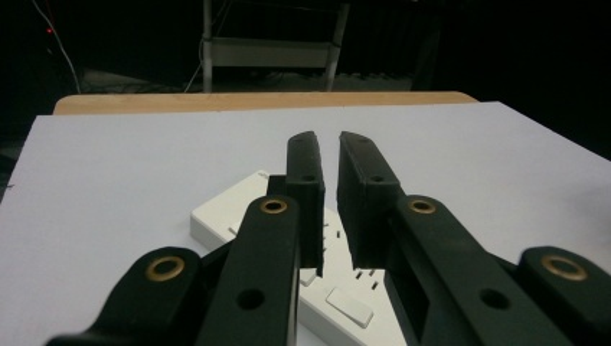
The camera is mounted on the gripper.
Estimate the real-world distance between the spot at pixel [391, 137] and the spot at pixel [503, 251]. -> about 22.0 cm
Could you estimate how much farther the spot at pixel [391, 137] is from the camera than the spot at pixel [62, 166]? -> about 16.7 cm
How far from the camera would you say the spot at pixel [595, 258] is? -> about 32.1 cm
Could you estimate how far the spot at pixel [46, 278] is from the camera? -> about 21.0 cm
